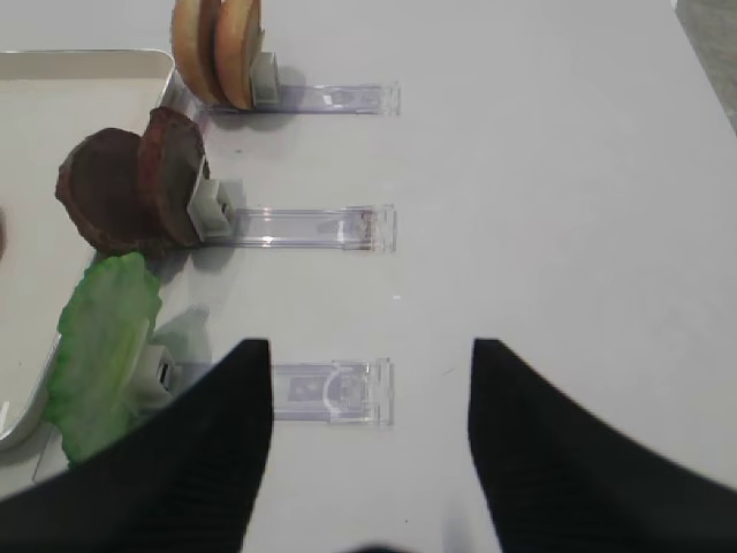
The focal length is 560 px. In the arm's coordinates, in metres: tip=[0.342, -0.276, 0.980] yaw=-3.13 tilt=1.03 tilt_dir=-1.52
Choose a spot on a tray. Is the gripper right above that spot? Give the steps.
Tray: at (60, 97)
Spot straight below the gripper: (389, 543)
Offset right in the image: about -0.256 m
Offset up in the image: about 0.323 m
Image right, in the arm's axes = (cos(yaw), sin(yaw)) = (cos(-3.13), sin(-3.13)) = (-1.000, -0.012)
Image up, in the arm's axes = (-sin(yaw), cos(yaw)) = (0.012, -1.000)
Move = offset right * image right + offset up * image up = -0.256 * (-1.000, -0.012) + 0.323 * (0.012, -1.000) = (0.260, -0.320) m
Target = tip + move = (0.342, -0.276) + (0.260, -0.320) = (0.602, -0.596) m
Length of the move = sqrt(0.260^2 + (-0.320)^2) = 0.412 m
Lined up (within 0.02 m)? 0.412 >= 0.02, so no
